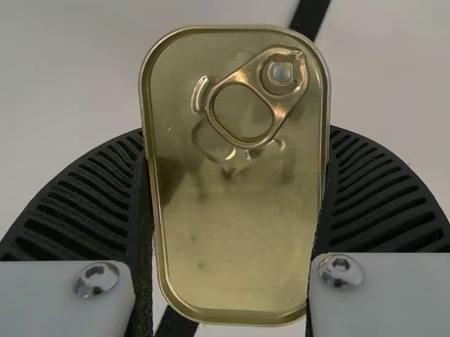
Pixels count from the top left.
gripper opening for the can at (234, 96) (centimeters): 4.7
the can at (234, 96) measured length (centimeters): 8.4
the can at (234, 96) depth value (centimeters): 10.0
